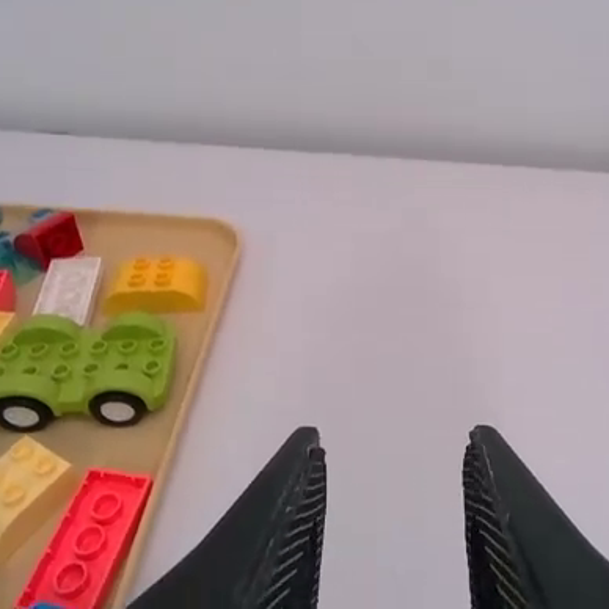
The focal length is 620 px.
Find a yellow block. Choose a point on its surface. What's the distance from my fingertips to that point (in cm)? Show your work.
Where the fingertips would meet: at (393, 460), depth ≈ 9.5 cm
Yellow block: at (157, 283), depth ≈ 39.0 cm
Forward = object depth − fingertip depth = 39.0 − 9.5 = 29.5 cm
Right of the fingertips ≈ -14.9 cm
Down from the fingertips ≈ -0.6 cm
Straight-line distance = √(forward² + right² + down²) = √(29.5² + (-14.9)² + (-0.6)²) = 33.1 cm
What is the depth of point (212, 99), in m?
0.564
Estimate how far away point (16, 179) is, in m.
0.505
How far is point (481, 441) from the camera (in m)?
0.085
